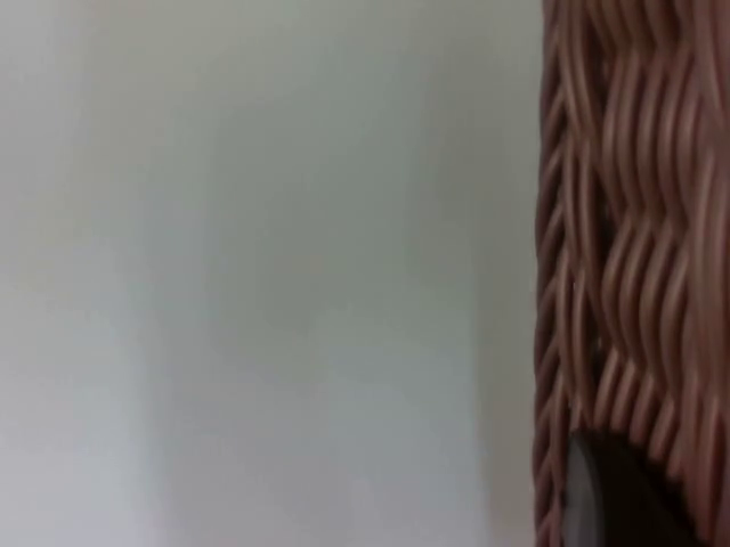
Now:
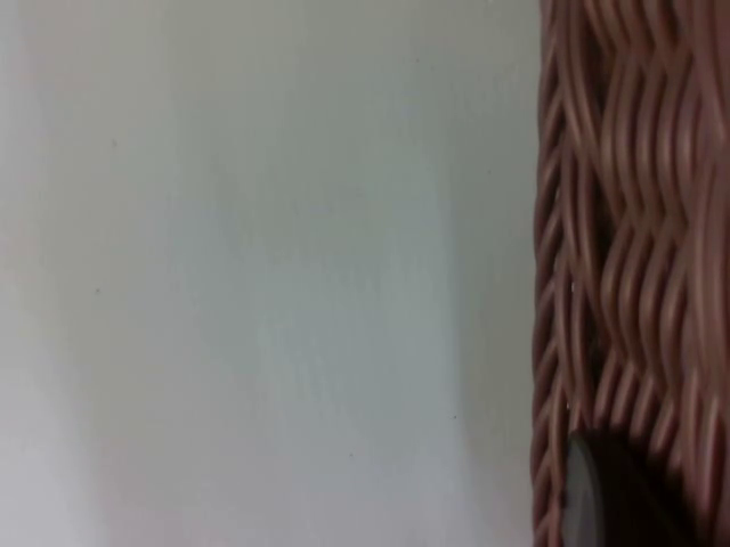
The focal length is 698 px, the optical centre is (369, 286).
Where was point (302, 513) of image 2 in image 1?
out of view
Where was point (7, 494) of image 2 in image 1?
out of view
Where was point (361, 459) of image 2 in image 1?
out of view
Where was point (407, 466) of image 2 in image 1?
out of view
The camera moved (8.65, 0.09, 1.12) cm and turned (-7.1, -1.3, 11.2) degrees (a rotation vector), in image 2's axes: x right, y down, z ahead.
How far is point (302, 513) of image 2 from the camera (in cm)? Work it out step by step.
Match in image 1: out of view, so can't triangulate
Estimated depth ≈ 22.5 cm
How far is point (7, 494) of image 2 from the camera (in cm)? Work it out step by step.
Match in image 1: out of view, so can't triangulate
Estimated depth ≈ 19.3 cm
